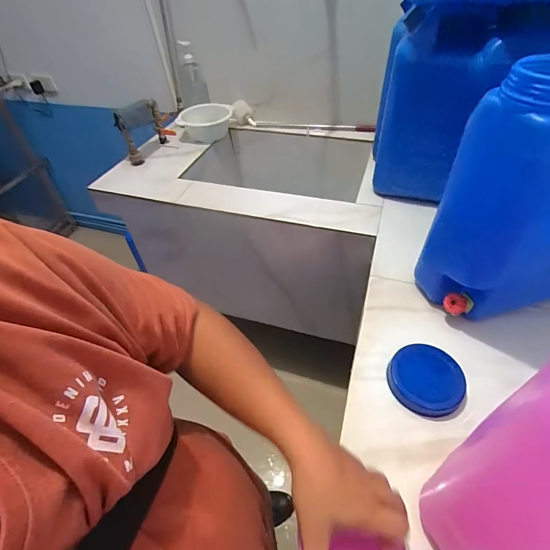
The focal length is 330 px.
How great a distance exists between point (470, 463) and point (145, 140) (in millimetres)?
1361

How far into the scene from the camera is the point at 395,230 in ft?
3.092

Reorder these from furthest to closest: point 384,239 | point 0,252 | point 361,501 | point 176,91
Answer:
1. point 176,91
2. point 384,239
3. point 361,501
4. point 0,252

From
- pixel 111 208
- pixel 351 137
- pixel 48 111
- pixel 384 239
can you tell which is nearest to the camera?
pixel 384 239

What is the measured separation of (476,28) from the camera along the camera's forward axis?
2.135 ft

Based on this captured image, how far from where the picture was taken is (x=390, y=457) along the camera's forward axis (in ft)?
1.593

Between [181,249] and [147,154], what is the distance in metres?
0.363

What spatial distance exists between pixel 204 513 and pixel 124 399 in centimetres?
16.6

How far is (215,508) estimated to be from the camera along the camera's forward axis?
342 millimetres

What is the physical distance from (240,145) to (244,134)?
1.89 inches

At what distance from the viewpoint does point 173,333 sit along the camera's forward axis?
34.6 centimetres

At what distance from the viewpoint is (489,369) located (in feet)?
1.867

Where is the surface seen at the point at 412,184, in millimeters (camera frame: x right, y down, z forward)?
(376, -247, 898)

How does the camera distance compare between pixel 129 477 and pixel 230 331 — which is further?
pixel 230 331

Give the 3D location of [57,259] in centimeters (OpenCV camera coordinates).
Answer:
(-16.0, -1.1, 24.1)

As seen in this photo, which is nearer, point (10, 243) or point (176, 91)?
point (10, 243)

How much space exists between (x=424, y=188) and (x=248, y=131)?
2.479 ft

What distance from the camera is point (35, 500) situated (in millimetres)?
161

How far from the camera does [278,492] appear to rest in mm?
1179

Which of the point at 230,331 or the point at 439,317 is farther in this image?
the point at 439,317

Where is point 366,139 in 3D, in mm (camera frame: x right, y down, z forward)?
(347, -514, 1239)

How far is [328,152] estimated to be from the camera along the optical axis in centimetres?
131.3

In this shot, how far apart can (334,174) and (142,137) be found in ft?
2.533
